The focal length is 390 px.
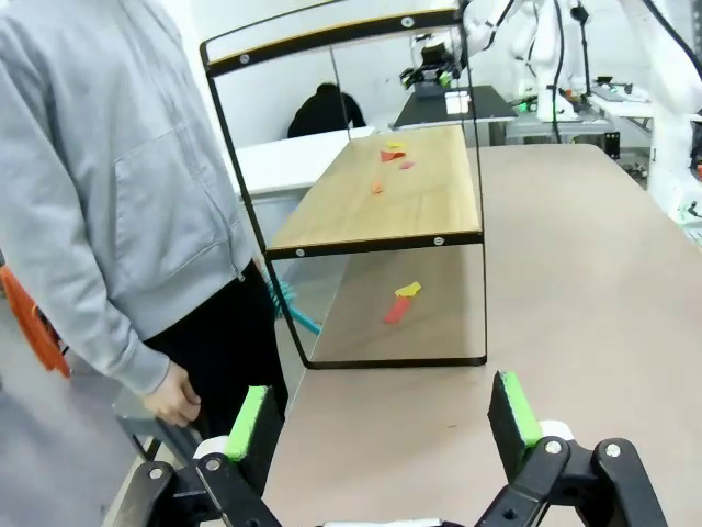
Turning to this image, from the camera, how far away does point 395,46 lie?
9.505ft

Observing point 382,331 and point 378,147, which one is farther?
point 378,147

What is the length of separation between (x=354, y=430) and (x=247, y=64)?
0.34 m

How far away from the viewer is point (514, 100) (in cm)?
206.5

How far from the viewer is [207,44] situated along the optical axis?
10.65 inches

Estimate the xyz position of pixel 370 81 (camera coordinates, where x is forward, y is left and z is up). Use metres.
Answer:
(3.099, -0.094, 1.727)

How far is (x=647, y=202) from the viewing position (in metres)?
0.62

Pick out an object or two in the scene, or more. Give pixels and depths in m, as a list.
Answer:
- shelf (384, 198): 0.414 m

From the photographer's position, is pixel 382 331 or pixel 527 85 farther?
pixel 527 85

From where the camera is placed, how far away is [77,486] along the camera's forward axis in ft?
3.98

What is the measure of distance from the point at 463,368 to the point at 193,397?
0.44 meters

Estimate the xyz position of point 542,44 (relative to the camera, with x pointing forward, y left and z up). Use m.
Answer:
(1.678, -0.970, 1.265)

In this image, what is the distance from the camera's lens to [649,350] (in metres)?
0.35

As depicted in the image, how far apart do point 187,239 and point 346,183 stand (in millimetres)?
260

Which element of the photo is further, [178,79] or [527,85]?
[527,85]

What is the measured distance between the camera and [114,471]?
1.28 meters

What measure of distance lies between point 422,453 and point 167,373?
1.347ft

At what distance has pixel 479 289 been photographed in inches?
20.22
